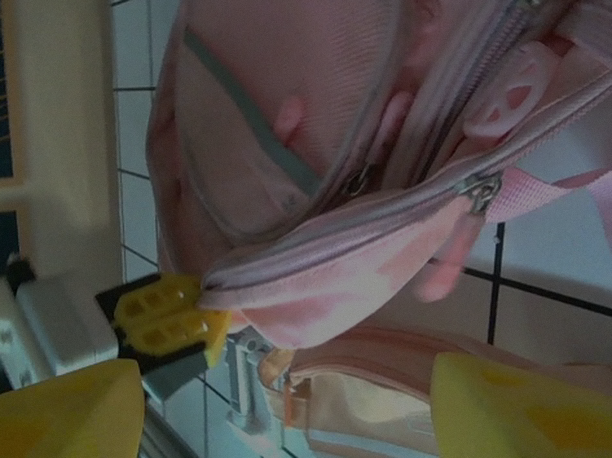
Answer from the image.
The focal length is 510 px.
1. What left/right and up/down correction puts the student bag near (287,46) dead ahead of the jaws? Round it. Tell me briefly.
You'd go 0 inches right and 1 inch up.
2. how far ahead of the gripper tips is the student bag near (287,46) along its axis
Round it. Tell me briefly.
Approximately 7 inches.
